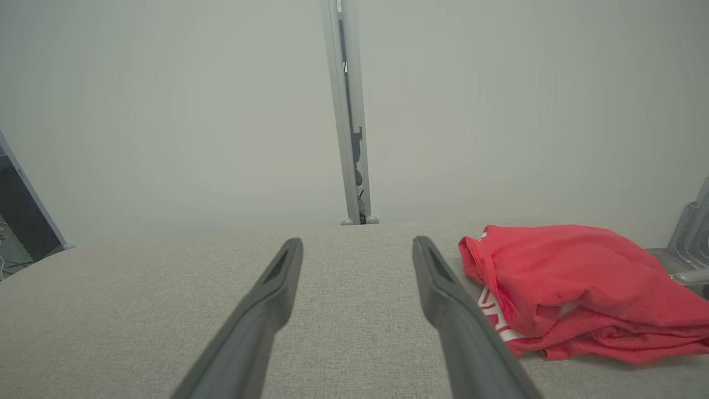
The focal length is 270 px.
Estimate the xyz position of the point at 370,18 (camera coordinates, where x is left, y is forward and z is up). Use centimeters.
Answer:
(-4.0, 61.1, 46.3)

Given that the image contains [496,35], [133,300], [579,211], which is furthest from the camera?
[579,211]

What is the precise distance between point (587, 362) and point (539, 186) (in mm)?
651

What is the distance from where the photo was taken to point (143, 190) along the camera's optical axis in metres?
0.821

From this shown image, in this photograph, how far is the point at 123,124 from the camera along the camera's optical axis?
736 mm

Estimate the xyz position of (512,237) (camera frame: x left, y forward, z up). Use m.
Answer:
(-0.186, 0.319, -0.018)

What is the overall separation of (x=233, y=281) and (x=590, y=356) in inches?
16.18

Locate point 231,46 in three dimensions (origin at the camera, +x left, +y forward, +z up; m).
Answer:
(0.292, 0.649, 0.424)

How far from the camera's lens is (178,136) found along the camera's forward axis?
747 millimetres

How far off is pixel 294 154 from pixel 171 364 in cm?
59.0

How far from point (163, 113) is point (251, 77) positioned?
26.5 cm

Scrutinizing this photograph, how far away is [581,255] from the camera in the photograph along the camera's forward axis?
265mm

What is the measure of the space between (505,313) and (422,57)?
614mm

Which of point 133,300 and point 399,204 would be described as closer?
point 133,300

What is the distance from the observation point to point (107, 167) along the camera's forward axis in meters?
0.791

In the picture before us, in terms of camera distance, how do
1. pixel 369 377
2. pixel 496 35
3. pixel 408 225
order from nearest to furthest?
1. pixel 369 377
2. pixel 408 225
3. pixel 496 35

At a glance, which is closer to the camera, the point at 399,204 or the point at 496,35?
the point at 496,35

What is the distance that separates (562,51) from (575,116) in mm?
161

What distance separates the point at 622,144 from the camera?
0.694 meters

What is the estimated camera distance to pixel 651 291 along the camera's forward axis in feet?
0.744

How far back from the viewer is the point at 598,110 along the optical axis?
663 millimetres

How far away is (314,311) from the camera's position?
0.314 m
